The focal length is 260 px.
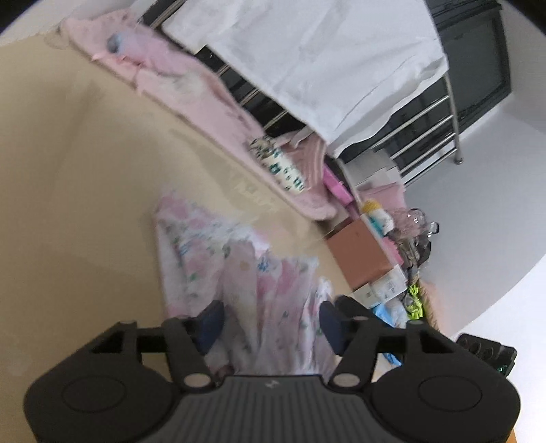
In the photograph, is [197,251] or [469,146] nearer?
[197,251]

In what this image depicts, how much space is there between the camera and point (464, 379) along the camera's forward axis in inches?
1.92

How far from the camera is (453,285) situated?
101.0cm

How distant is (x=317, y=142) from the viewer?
779mm

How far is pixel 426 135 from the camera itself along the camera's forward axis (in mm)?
1030

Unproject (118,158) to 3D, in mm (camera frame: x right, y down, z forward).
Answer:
(-153, -89, 209)

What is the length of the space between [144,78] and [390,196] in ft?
2.68

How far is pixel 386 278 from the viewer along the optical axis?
2.050ft

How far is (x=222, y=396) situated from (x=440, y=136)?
149.5 cm

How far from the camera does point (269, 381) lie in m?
0.06

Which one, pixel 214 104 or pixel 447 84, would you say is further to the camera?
pixel 447 84

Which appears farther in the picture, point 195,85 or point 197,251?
point 195,85

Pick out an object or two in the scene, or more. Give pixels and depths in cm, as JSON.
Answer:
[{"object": "brown box", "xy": [362, 249], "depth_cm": 68.0}, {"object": "pink floral garment", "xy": [218, 259], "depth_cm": 18.9}]

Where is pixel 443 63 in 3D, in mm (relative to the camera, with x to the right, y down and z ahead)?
(704, -760, 659)

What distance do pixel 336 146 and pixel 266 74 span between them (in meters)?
0.37

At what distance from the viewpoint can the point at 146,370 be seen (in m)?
0.06

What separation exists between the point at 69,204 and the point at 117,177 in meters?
0.07

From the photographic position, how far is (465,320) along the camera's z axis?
919mm
